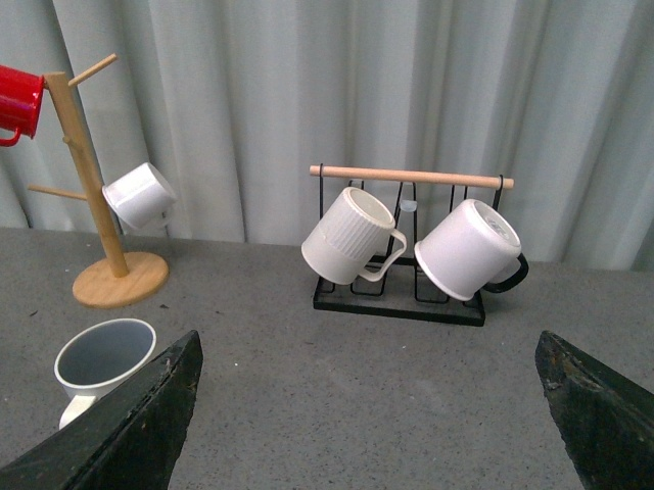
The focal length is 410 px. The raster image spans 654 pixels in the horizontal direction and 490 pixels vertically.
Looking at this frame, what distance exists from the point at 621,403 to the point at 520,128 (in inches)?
24.32

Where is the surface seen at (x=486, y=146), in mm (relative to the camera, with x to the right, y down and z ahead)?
(228, -148, 581)

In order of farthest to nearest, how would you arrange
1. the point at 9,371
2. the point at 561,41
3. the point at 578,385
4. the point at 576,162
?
the point at 576,162 > the point at 561,41 > the point at 9,371 > the point at 578,385

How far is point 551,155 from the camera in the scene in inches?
23.35

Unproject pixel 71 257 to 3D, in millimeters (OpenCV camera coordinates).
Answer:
(-422, 13, 663)

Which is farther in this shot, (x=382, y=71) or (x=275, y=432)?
(x=382, y=71)

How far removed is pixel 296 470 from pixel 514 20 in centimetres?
56.2

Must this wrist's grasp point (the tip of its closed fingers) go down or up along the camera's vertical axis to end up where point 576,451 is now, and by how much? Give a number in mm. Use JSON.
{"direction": "down", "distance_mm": 20}

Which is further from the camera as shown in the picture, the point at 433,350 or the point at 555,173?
the point at 555,173

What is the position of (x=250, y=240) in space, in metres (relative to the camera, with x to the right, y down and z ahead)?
(-0.134, -0.017, 0.713)

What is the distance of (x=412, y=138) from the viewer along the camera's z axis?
1.930ft

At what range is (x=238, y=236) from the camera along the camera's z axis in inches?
27.68

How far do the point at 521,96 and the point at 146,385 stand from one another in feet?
2.10

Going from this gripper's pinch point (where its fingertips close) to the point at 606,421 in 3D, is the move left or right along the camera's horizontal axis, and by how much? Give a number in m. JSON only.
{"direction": "right", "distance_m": 0.045}

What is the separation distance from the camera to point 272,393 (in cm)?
43.0

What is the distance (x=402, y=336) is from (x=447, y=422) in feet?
0.41

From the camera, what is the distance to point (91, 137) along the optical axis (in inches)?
24.20

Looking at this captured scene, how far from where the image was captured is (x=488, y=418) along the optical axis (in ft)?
1.33

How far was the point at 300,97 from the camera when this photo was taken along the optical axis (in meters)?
0.56

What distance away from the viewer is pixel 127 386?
76 millimetres

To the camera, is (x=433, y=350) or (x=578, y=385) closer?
(x=578, y=385)

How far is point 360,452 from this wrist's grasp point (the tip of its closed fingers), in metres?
0.32

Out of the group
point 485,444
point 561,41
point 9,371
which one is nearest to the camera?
point 485,444

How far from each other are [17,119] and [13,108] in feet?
0.04

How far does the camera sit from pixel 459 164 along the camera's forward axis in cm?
62.2

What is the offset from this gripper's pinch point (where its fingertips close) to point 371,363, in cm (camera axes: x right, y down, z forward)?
(4.2, 10.9, 36.7)

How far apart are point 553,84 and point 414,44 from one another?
20.5cm
